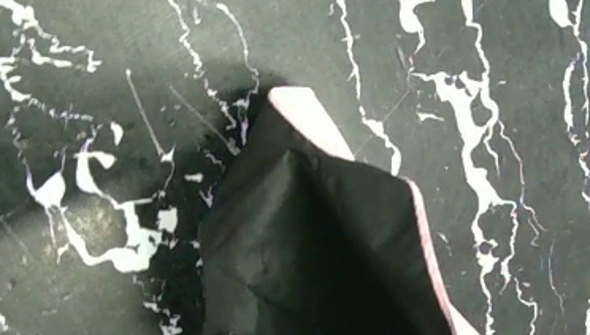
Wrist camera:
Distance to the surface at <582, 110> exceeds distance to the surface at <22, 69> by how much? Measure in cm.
The gap is 9.0 cm.
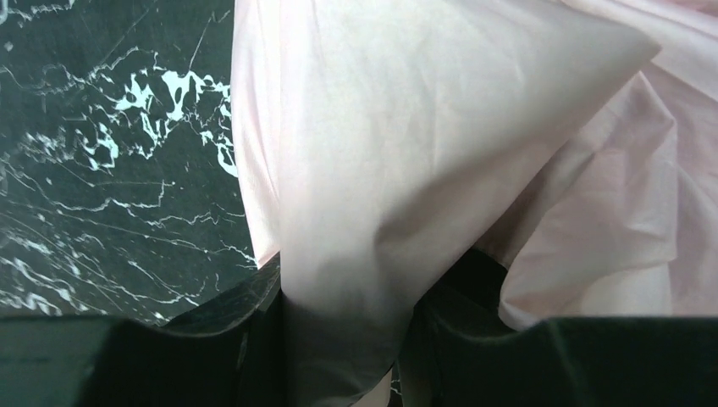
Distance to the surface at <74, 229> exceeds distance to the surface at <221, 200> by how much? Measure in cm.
The gap is 8.8 cm.
